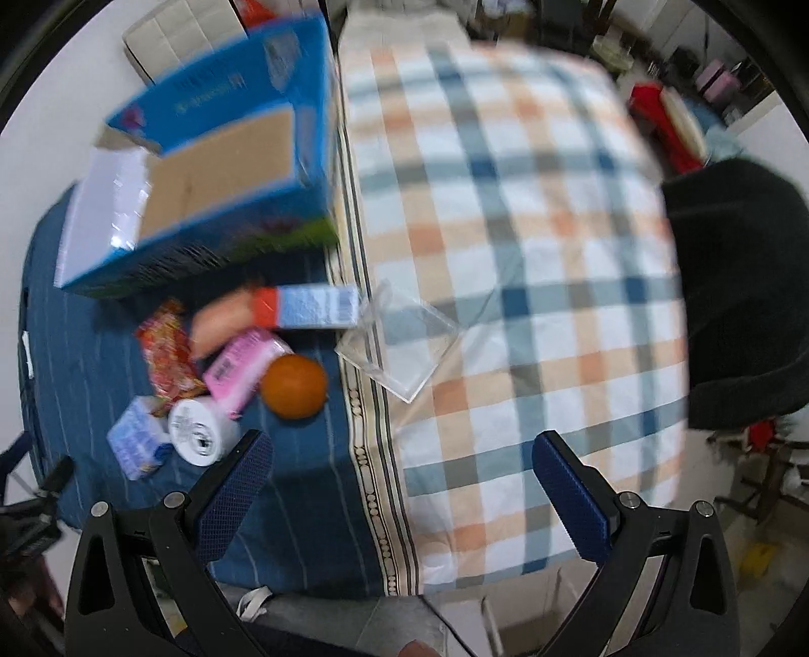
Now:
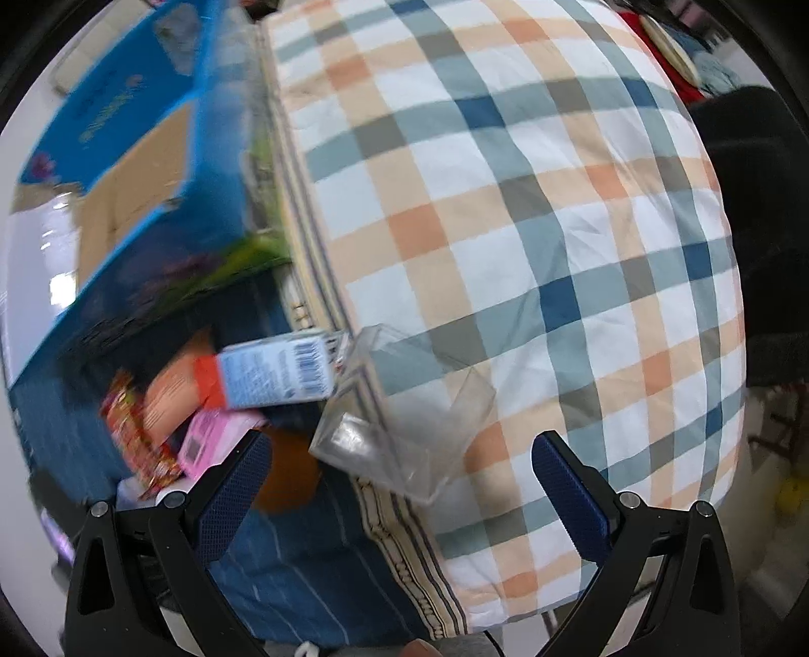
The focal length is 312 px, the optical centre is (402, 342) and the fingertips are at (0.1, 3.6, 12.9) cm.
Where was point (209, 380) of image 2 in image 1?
[264, 305]
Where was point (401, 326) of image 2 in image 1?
[404, 298]
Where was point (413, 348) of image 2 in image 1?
[410, 314]
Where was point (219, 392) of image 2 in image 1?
[272, 314]
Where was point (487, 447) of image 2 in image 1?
[451, 396]
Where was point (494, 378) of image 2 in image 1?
[462, 345]
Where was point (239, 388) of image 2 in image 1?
[291, 312]
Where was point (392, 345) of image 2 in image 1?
[396, 309]
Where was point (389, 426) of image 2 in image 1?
[384, 367]
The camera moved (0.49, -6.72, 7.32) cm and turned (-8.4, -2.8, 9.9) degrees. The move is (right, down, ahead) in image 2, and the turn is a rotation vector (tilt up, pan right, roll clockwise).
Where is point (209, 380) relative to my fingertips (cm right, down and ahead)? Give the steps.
Match in image 1: (264, 305)
Lens distortion: too large to triangulate
Depth: about 16.7 cm
Right of the camera: about -12.2 cm
Down from the camera: about 2.4 cm
Offset = (right, down, depth) - fingertips = (-12.2, 2.4, 16.7) - (0.1, 3.6, 12.9) = (-12.3, -1.2, 3.8) cm
Between the fingers? no
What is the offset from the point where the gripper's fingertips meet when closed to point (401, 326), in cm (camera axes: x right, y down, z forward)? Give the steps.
Match in image 1: (404, 298)
Lens distortion: small
Corrected for the turn = (404, 298) rotated by (8.4, 2.8, -9.9) degrees = (408, 249)
Shift in y = 249 - 326 = -77 px
Pixels from centre = 249 - 342 = -93 px
Depth = (focal length * move down - pixels from centre * move ahead) / shift = (312 * (-6.72) - (-93) * 7.32) / (-77) = (-2096.64 - (-680.76)) / (-77) = -1415.88 / (-77) = 18.4 cm
Right of the camera = (x - centre x) * depth / focal length = (401 - 402) * 18.4 / 312 = -0.1 cm
Down from the camera = (y - centre y) * depth / focal length = (326 - 342) * 18.4 / 312 = -0.9 cm
Offset = (right, down, depth) - fingertips = (-0.1, -0.9, 18.4) - (0.1, 3.6, 12.9) = (-0.2, -4.5, 5.5) cm
Between the fingers? no
